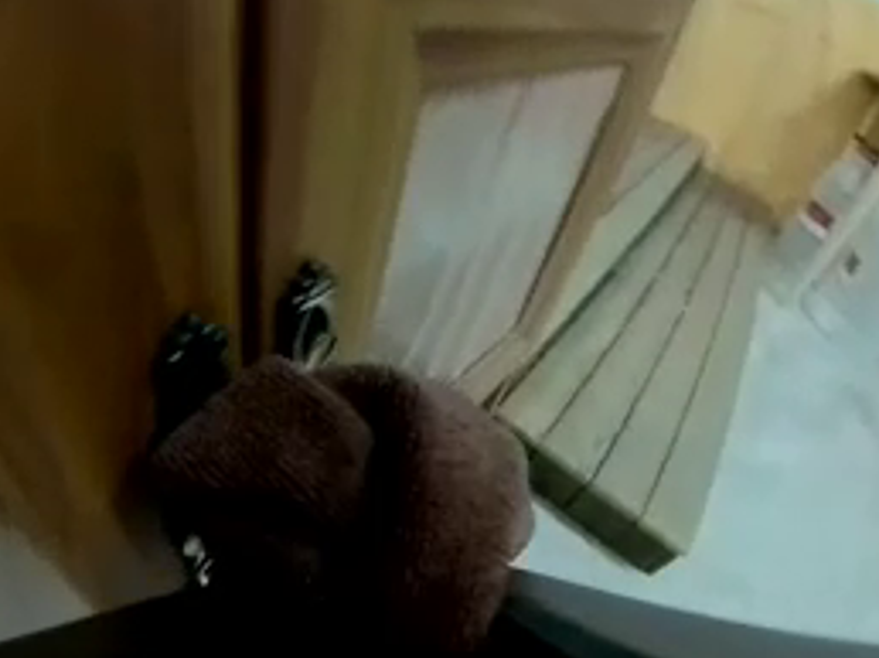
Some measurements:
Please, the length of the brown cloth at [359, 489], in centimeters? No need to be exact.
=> 6 cm
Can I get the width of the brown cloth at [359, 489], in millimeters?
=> 43 mm
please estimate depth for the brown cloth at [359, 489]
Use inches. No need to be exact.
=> 3 in
